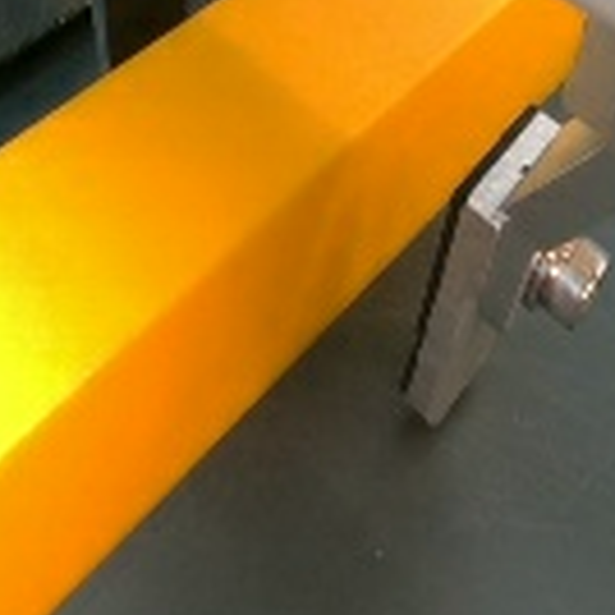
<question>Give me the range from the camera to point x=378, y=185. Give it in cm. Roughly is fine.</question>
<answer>13 centimetres.</answer>
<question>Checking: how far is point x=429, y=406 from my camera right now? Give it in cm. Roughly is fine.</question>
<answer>13 centimetres.</answer>
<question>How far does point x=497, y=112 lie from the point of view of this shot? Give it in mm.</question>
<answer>158 millimetres.</answer>
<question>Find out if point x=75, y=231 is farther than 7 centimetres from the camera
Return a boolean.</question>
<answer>True</answer>
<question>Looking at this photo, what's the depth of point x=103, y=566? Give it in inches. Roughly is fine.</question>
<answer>5 inches.</answer>
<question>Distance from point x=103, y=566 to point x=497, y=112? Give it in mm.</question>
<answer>106 millimetres.</answer>
